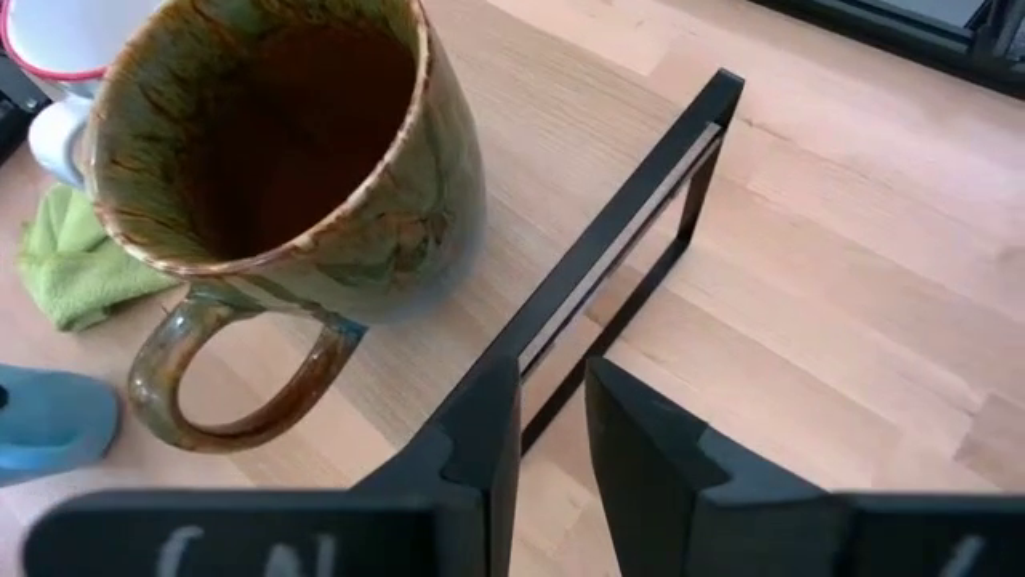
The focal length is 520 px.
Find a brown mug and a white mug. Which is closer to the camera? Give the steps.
Brown mug: at (285, 175), depth ≈ 20.1 cm
White mug: at (66, 34), depth ≈ 17.4 cm
Depths: 17.4 < 20.1
Closer to the camera: white mug
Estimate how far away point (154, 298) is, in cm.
43.6
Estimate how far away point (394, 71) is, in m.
0.173
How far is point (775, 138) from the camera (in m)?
0.377
